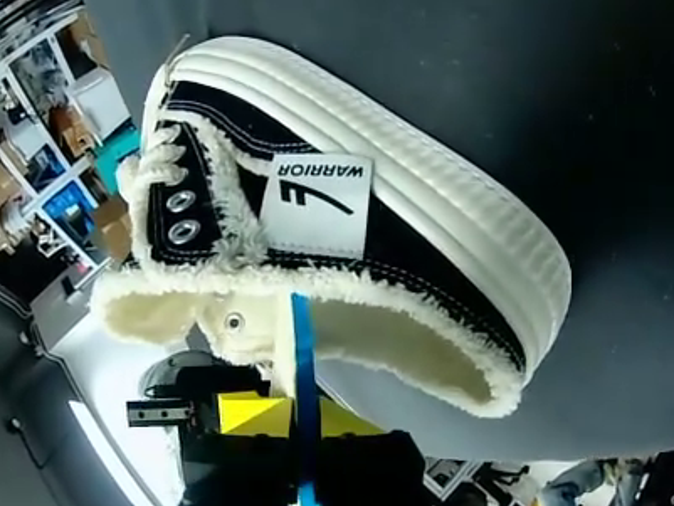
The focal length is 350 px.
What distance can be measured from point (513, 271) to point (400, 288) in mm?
37

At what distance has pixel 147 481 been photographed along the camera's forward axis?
7.295ft

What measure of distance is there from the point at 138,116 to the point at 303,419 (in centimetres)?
54.0

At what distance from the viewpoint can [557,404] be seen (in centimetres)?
15.3

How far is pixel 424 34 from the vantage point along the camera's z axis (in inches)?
3.68

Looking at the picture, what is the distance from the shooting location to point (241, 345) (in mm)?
164

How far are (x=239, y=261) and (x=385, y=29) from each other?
0.091 m

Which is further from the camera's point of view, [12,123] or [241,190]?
[12,123]

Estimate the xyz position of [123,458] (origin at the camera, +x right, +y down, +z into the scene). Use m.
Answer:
(-1.753, 1.739, 2.206)

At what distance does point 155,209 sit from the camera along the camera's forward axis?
119 mm

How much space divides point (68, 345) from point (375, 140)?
350.3 cm

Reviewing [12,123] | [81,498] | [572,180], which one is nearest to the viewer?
[572,180]

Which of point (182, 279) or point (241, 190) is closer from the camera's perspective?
point (182, 279)

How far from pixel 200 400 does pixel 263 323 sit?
0.080 meters

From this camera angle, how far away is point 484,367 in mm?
97

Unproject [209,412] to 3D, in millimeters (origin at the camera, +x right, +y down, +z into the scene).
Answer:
(-74, 95, 185)

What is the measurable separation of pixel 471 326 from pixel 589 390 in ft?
0.326

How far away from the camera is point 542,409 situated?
167mm

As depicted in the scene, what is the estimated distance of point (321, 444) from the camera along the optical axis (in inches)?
3.15

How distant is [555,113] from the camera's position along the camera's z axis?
79 mm

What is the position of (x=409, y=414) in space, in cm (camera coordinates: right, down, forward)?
(8.8, 18.7, 37.9)

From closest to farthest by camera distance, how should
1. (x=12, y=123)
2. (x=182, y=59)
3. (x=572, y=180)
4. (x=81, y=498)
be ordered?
(x=572, y=180) < (x=182, y=59) < (x=12, y=123) < (x=81, y=498)

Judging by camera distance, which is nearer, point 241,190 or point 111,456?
point 241,190
